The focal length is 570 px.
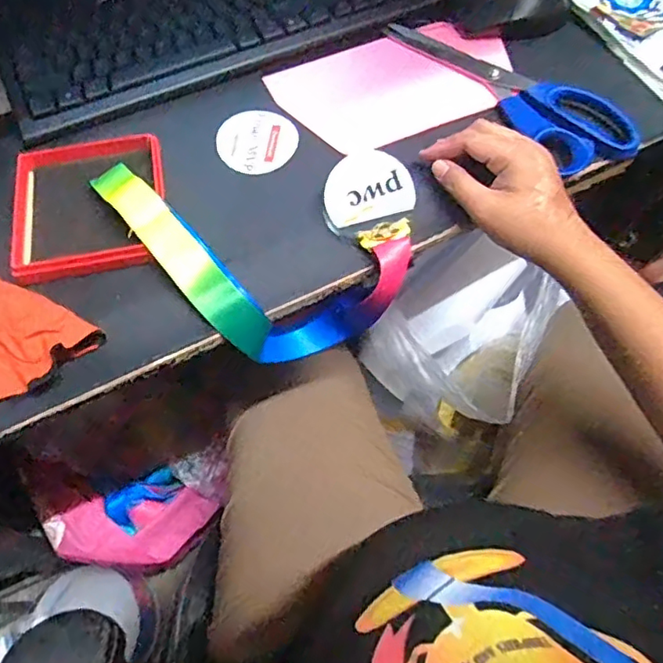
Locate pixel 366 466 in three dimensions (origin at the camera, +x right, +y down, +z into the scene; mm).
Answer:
(30, 122, 567)

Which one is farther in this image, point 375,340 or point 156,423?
point 156,423

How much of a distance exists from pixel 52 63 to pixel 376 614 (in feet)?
1.59

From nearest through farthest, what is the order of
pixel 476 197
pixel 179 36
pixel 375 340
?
pixel 476 197 < pixel 179 36 < pixel 375 340

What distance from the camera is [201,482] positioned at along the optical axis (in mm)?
783

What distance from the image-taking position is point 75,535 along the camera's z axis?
72.0 cm

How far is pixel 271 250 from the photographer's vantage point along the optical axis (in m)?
0.43

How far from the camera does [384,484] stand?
56.7cm

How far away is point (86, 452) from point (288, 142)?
0.50 m

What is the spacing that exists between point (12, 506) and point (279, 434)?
1.256 ft

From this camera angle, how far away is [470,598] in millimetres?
223

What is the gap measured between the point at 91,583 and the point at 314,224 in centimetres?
64.6

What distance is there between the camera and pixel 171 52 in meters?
0.48

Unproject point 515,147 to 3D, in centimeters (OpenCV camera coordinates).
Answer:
(13.1, -13.3, 40.5)

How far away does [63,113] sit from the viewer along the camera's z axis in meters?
0.45

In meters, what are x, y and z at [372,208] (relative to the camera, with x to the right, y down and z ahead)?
(0.030, -0.095, 0.429)

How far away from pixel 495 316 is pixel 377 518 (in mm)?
306

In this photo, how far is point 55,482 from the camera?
0.73 meters

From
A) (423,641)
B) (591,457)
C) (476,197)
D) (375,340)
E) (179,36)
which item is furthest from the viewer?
(375,340)

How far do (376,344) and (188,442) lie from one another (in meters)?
0.32

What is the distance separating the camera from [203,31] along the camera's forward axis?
0.49 metres

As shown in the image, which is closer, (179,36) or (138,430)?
(179,36)

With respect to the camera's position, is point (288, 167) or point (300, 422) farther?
point (300, 422)
